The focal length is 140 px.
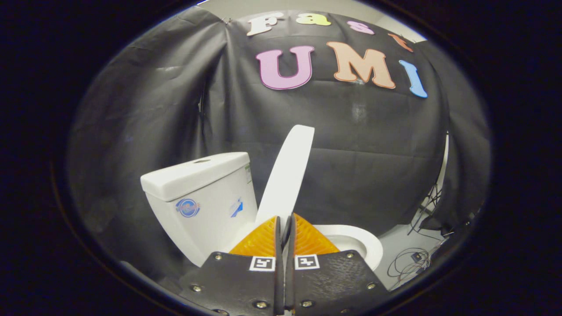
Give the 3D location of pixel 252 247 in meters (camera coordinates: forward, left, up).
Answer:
(0.084, 0.023, -0.069)

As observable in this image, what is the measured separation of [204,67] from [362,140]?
955 mm

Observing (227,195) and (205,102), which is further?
(205,102)

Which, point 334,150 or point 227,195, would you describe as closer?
point 227,195

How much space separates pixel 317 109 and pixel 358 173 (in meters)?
0.419

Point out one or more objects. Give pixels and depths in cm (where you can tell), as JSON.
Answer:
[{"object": "seat", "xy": [362, 243], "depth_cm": 35.3}, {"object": "tank", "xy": [202, 200], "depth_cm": 24.7}, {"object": "black cloth wall", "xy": [144, 109]}, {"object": "lid", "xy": [287, 175], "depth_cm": 15.6}, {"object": "pale floor", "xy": [395, 245]}]

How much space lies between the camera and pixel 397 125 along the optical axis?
1.818 ft

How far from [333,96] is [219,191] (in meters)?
0.675

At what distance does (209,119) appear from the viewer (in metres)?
0.642

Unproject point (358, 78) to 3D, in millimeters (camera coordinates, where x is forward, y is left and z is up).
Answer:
(536, -375, 496)

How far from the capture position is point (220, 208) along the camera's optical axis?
302 mm

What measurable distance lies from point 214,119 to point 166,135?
291mm

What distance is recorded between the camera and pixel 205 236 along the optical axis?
0.235m

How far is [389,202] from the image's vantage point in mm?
647

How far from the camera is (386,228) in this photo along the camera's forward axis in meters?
0.693

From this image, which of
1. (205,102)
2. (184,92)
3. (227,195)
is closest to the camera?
(227,195)

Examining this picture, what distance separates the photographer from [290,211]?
0.141 metres

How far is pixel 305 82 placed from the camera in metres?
0.628
